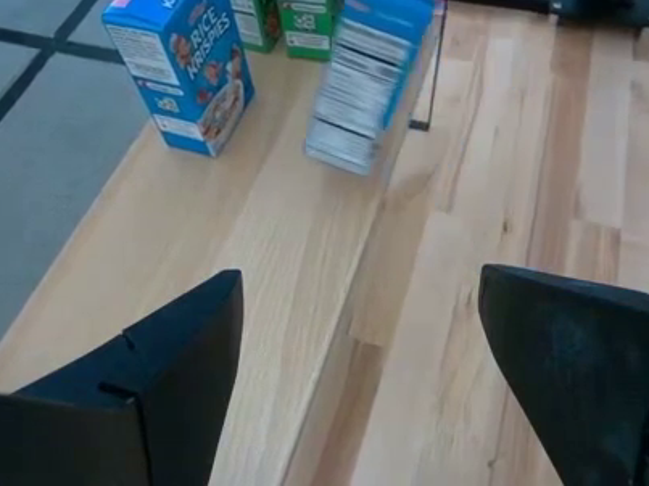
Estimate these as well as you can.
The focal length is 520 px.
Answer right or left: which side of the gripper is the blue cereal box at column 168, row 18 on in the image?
left

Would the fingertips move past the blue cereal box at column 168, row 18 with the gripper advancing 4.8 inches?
no

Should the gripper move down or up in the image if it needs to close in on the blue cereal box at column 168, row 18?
up

